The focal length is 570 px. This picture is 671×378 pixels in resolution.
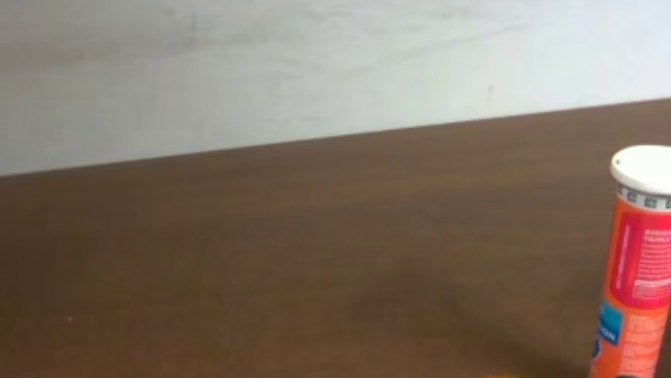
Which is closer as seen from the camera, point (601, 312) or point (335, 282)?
point (601, 312)

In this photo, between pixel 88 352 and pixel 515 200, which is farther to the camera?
pixel 515 200

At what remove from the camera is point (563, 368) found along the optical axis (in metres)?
0.307

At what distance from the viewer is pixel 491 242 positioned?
422 millimetres

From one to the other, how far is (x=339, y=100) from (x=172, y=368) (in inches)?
14.32

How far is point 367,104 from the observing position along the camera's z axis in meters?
0.627

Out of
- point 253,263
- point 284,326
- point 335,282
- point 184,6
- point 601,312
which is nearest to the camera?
point 601,312

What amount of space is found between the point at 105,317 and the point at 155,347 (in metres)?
0.058

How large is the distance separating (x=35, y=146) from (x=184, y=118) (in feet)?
0.598

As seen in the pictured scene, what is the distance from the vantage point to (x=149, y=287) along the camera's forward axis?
1.397 feet

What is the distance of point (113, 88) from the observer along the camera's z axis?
62.4cm

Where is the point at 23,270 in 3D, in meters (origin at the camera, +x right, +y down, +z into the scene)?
(-0.263, 0.069, 0.473)

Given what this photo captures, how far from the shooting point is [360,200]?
1.648ft

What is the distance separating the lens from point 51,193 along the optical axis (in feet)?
1.986

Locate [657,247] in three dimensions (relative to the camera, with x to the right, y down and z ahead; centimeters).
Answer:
(12.6, 2.3, 22.1)

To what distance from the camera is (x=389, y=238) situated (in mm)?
442

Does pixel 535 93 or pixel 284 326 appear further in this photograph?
pixel 535 93

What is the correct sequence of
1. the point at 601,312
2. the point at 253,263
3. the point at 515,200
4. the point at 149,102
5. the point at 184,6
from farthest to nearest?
the point at 149,102 → the point at 184,6 → the point at 515,200 → the point at 253,263 → the point at 601,312

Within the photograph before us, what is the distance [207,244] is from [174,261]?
3.2cm

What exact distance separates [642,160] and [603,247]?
0.191 m

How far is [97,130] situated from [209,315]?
0.354 meters

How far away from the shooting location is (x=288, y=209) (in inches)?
19.92

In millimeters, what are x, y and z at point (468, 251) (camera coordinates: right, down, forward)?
(97, 46, 414)
